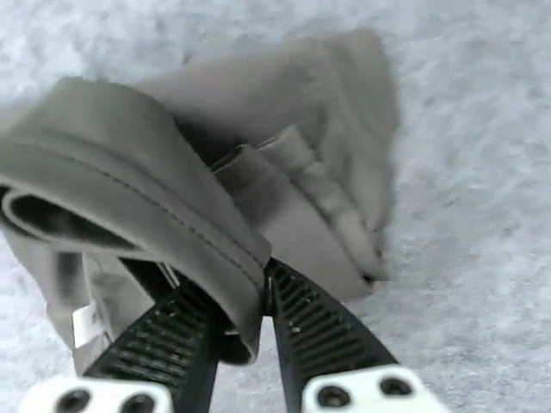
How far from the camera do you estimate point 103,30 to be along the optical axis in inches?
6.64

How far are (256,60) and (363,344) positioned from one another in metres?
0.128

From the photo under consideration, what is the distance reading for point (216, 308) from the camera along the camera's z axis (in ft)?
0.347

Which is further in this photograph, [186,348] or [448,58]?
[448,58]

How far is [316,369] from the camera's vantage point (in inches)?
3.23

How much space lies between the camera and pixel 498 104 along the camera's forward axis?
184 mm

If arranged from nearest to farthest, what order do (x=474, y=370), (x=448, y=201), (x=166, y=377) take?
(x=166, y=377) < (x=448, y=201) < (x=474, y=370)

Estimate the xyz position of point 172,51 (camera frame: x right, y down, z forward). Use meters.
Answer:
(-0.041, -0.066, 0.172)

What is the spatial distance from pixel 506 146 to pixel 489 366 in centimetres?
14.2

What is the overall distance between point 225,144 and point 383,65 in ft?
0.261

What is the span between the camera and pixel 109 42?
17.1 cm

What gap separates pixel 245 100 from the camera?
172mm

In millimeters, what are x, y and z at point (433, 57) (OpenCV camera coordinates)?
(75, -65, 176)

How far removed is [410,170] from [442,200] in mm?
25

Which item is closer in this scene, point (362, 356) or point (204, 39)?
point (362, 356)

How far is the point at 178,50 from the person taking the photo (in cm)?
17.2

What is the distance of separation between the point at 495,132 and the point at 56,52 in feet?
0.673

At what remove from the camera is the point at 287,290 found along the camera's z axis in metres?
0.108

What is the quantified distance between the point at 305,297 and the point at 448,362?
0.617ft

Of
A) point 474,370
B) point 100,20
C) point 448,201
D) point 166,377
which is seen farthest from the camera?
point 474,370

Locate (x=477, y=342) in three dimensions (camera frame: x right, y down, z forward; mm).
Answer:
(128, 85, 238)

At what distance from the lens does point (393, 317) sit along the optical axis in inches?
9.05
